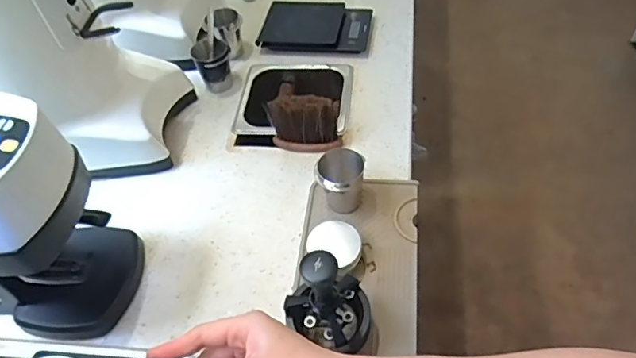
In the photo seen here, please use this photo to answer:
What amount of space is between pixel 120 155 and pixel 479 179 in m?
1.28

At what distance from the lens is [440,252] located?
150.8 centimetres

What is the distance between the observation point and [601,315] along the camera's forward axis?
1.33m

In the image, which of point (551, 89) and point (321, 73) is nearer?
point (321, 73)

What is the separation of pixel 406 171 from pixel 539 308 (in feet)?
3.02

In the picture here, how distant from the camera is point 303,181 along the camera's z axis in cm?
69.0

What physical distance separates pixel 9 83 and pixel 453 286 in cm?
118.4

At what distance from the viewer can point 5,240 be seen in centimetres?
44.2

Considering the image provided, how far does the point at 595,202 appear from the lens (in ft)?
5.17

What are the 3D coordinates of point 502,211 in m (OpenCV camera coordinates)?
(0.594, 0.105, 1.612)

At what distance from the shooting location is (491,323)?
4.445 ft

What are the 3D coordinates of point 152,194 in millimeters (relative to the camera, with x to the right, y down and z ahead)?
(-224, 21, 701)

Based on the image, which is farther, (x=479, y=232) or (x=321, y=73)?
(x=479, y=232)

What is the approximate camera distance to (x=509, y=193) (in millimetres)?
1647

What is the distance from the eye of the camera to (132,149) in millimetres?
693

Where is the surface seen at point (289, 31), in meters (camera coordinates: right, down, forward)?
(-0.047, -0.247, 0.854)

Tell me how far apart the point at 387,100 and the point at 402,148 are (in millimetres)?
98

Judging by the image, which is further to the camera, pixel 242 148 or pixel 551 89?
pixel 551 89

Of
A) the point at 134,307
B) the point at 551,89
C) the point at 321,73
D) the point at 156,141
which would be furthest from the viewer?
the point at 551,89

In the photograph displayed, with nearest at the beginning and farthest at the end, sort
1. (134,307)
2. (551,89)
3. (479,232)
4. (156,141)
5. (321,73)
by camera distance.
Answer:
1. (134,307)
2. (156,141)
3. (321,73)
4. (479,232)
5. (551,89)

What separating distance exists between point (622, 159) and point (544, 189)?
283 mm

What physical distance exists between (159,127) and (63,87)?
0.418 ft

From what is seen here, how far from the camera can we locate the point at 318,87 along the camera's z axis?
82.6 centimetres
